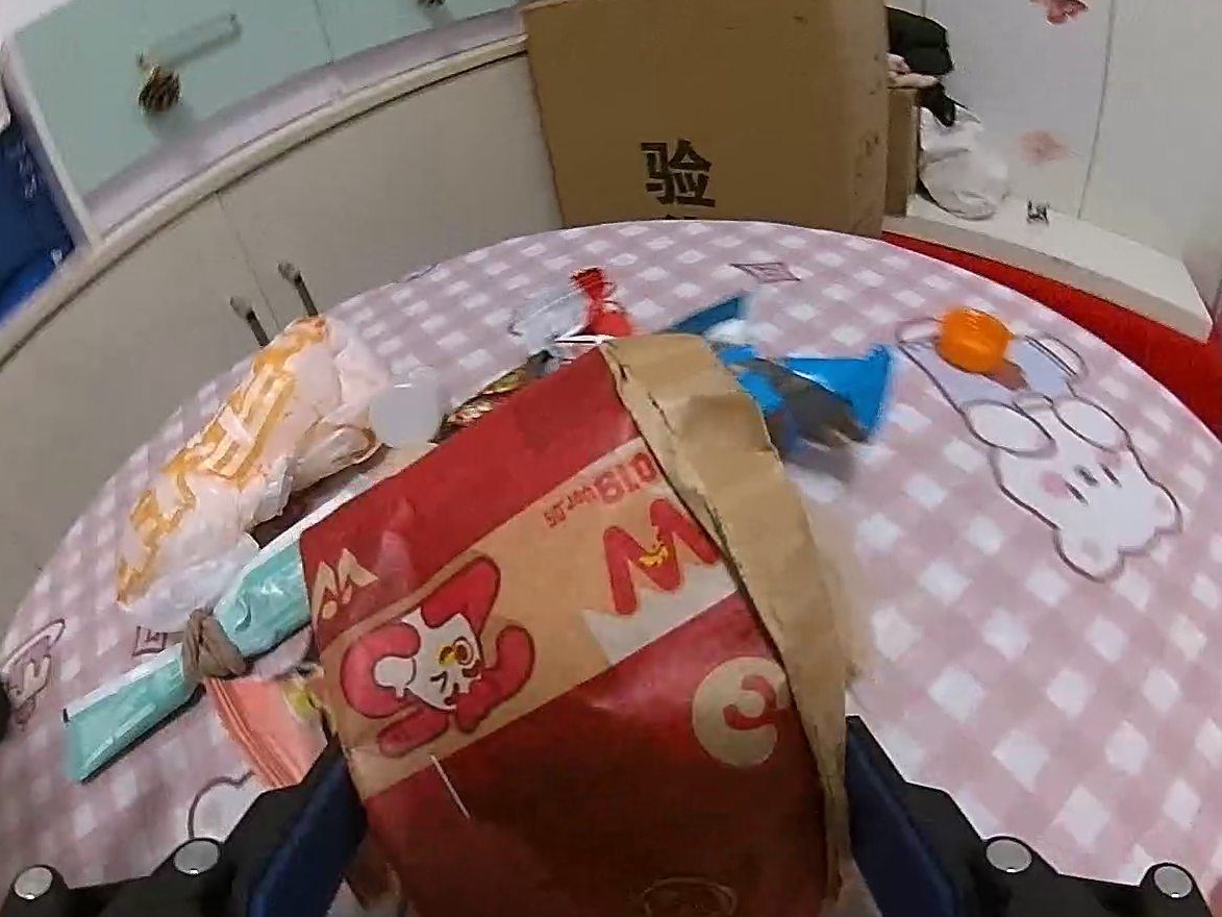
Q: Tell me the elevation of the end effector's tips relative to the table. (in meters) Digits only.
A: 0.02
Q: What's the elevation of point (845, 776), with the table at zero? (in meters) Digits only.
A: 0.04
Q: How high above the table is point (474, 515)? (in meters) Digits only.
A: 0.08
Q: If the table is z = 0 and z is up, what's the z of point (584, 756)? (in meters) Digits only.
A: 0.06
